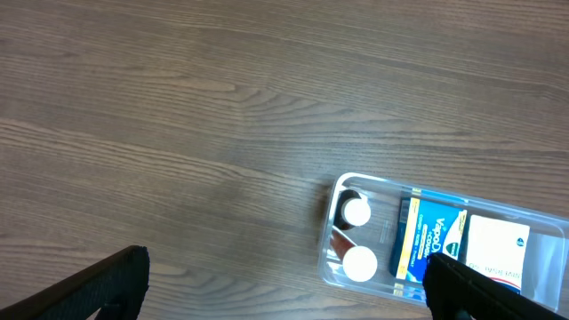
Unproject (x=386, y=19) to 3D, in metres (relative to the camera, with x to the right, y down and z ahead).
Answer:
(0.163, -0.230, 0.466)

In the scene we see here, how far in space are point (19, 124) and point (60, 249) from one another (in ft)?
0.646

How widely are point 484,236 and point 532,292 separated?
0.095m

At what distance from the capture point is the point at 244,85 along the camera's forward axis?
0.446m

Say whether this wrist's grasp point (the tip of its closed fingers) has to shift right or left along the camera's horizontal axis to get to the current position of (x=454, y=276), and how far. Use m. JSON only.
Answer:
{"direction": "right", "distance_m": 0.047}

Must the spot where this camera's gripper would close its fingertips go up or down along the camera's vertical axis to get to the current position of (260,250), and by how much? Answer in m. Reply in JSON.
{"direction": "down", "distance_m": 0.096}

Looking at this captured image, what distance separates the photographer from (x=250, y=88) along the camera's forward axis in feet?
1.462

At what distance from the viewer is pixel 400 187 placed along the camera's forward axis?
360 millimetres

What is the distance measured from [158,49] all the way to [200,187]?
226 millimetres

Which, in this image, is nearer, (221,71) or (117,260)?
(117,260)

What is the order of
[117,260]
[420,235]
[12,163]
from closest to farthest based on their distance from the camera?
[117,260]
[420,235]
[12,163]

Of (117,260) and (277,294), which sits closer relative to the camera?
(117,260)

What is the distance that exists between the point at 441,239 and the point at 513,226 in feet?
0.328

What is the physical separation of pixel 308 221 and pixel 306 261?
0.058 metres

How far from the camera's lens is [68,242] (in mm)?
412

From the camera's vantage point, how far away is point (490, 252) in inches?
15.23

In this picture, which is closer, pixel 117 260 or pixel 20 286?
pixel 117 260

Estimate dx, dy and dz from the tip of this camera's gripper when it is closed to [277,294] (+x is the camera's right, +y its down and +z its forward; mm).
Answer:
(-11, 159, 318)

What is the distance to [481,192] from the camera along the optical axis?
0.440 m

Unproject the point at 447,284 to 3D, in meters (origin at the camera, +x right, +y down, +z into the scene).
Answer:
(0.046, 0.036, 0.082)

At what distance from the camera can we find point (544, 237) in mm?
393

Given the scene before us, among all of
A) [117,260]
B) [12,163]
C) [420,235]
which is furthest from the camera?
[12,163]

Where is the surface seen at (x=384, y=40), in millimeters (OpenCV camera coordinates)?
(158, -193, 462)

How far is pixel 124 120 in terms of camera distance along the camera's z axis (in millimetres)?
434

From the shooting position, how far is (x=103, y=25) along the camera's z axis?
0.449 meters

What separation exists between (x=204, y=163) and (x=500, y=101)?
47.4cm

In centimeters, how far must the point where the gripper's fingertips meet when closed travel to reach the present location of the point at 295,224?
33.6
